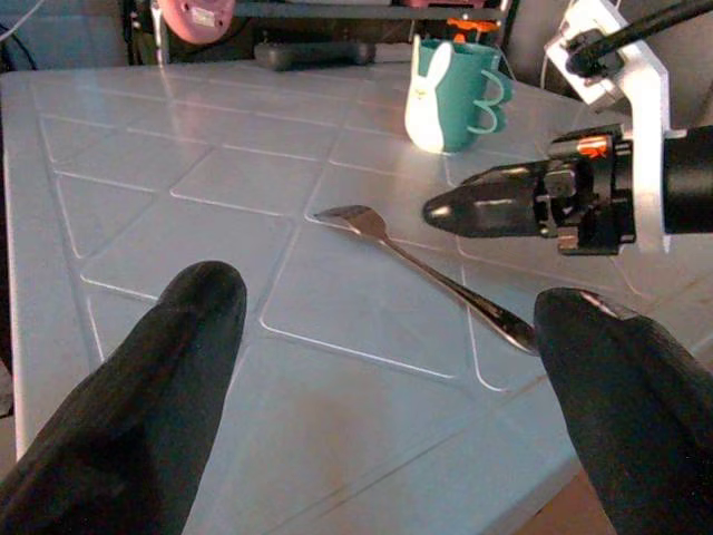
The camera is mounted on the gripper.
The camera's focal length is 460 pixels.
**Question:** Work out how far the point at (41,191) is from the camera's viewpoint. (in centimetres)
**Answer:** 31.3

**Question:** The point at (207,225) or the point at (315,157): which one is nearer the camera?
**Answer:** point at (207,225)

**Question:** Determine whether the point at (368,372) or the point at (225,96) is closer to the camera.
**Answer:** point at (368,372)

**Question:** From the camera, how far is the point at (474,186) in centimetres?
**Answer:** 24.5

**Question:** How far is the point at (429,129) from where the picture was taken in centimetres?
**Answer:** 41.8

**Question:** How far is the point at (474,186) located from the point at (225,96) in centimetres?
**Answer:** 40.3

